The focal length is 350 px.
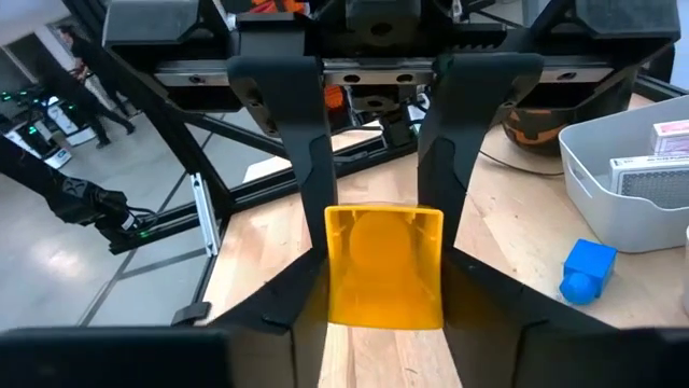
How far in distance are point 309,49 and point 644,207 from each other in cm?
33.3

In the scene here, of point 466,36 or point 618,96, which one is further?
point 618,96

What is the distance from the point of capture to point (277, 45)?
11.2cm

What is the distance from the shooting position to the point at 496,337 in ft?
0.217

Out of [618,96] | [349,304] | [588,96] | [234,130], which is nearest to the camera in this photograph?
[349,304]

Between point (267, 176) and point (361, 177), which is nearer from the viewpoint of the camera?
point (361, 177)

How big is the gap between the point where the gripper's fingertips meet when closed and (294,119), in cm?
5.2

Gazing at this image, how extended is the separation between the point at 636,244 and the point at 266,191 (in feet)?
1.845

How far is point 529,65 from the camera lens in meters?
0.102

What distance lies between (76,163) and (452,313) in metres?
5.778

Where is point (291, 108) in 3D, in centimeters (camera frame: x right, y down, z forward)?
(-1.8, -2.9, 11.3)

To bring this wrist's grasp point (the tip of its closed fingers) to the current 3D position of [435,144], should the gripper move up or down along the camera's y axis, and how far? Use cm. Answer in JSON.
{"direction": "up", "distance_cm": 3.5}

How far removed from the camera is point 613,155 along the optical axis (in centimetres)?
41.2

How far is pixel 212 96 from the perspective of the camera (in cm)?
15.5

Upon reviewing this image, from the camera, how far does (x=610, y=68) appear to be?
0.398ft

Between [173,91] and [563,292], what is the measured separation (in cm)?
35.3

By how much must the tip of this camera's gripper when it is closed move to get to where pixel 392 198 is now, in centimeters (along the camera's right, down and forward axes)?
(6.3, -1.5, 43.8)

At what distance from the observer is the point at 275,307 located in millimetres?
64

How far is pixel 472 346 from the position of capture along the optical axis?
7.7 cm

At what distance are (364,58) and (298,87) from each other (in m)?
0.034

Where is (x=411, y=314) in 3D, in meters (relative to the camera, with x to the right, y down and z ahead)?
(0.018, 0.032, 0.093)

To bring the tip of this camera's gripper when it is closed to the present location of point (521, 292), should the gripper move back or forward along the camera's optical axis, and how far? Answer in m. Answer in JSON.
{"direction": "back", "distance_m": 0.040}

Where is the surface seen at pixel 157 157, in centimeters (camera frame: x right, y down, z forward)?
(-201.6, -41.4, 370.5)

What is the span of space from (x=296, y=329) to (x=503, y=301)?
3.9 centimetres

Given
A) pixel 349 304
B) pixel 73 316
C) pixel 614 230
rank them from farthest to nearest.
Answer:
1. pixel 73 316
2. pixel 614 230
3. pixel 349 304

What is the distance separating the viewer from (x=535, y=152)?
498mm

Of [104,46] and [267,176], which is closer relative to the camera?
[104,46]
